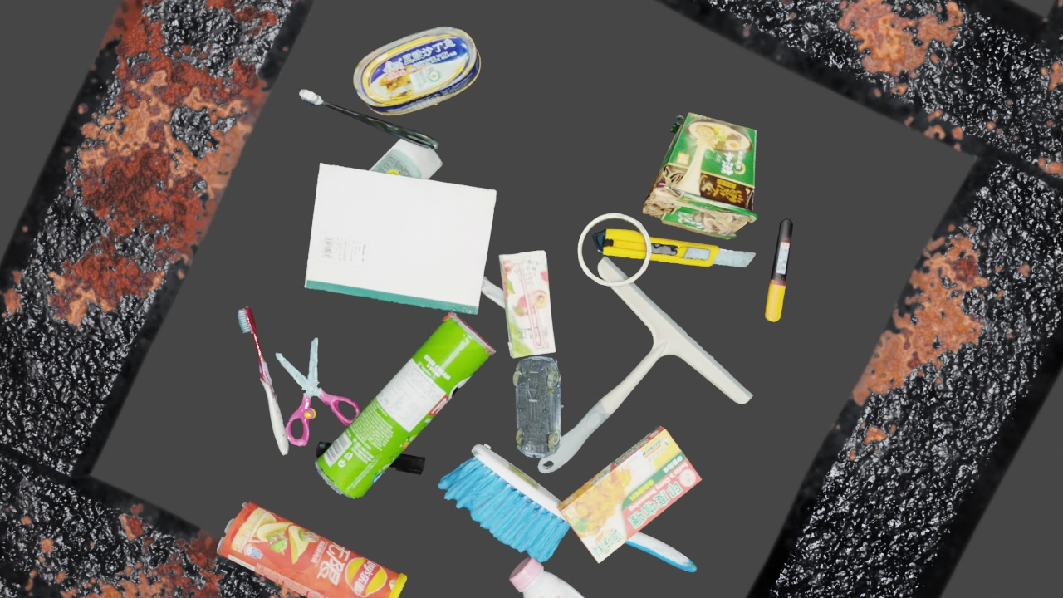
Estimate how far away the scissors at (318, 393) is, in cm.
92.9
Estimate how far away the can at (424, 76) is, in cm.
88.7
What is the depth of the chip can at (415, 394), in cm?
88.6
